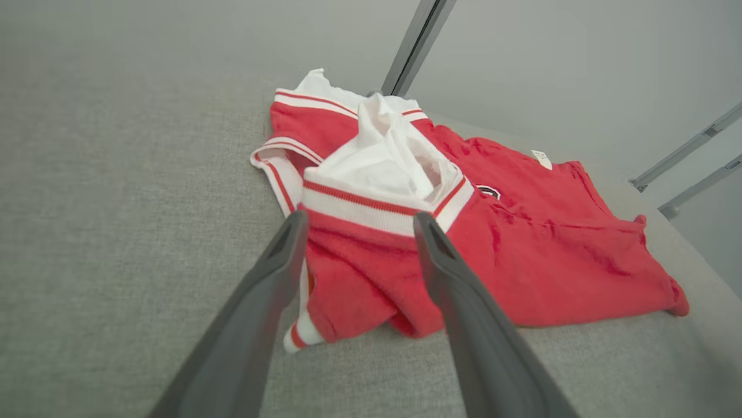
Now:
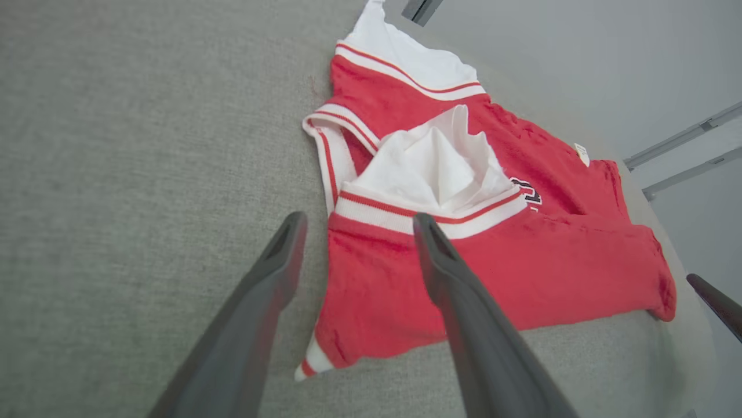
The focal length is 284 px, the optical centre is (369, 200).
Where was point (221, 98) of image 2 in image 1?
[179, 299]
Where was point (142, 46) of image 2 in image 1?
[80, 252]
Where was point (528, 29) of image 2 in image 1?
[510, 78]
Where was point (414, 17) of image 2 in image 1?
[392, 92]
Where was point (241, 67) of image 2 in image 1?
[204, 243]
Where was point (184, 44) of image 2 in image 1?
[133, 232]
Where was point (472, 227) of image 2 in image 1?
hidden
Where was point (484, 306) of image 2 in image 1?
on the gripper
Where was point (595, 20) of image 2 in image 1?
[574, 58]
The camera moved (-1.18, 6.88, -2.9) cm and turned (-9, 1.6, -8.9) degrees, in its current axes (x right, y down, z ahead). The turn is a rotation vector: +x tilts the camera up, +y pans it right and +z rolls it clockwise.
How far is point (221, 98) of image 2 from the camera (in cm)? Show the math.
Match in image 1: (179, 299)
Lens distortion: small
With the camera's turn undone = (179, 299) rotated by (9, -1.6, 8.9) degrees = (164, 223)
Disparity in y = 223 − 98 = 125 px
Pixels from centre = 223 − 200 = 23 px
Depth = (focal length × move down − pixels from centre × move ahead) / disparity = (284 × 6.88 − 23 × (-2.9)) / 125 = (1953.92 − (-66.7)) / 125 = 2020.62 / 125 = 16.2 cm
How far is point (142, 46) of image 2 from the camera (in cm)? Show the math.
Match in image 1: (80, 252)
Lens distortion: too large to triangulate
Depth by eye ≈ 15.1 cm
